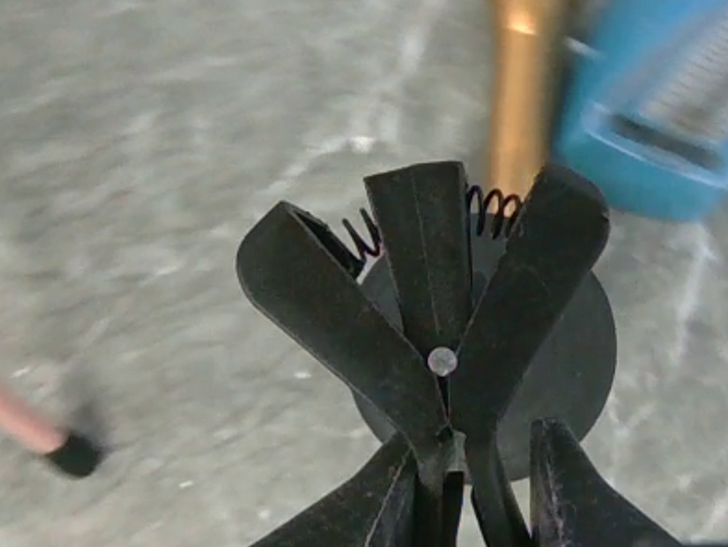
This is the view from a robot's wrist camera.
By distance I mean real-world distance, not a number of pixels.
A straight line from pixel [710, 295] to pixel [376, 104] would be 20.7cm long.
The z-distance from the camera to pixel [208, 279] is 42.9cm.
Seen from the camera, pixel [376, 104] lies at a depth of 43.2cm.
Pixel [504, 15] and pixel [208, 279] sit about 19.8cm from each other.
